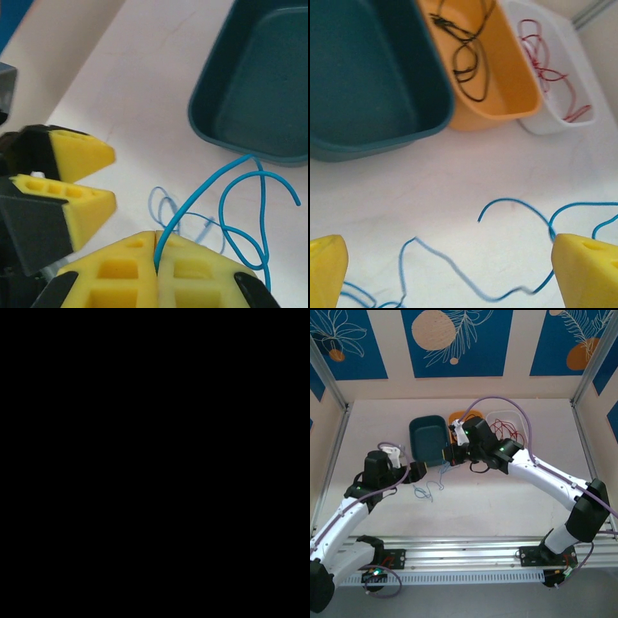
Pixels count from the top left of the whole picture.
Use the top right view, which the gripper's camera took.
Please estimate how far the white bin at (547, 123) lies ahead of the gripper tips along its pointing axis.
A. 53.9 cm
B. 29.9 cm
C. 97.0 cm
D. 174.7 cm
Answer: B
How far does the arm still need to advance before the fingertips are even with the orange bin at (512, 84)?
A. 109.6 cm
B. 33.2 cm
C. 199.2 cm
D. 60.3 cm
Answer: B
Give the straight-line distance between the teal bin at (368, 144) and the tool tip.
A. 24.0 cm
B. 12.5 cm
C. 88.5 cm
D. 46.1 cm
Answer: B
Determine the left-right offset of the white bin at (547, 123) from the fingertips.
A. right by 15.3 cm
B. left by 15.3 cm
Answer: A
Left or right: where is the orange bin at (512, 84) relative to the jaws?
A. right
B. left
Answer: A
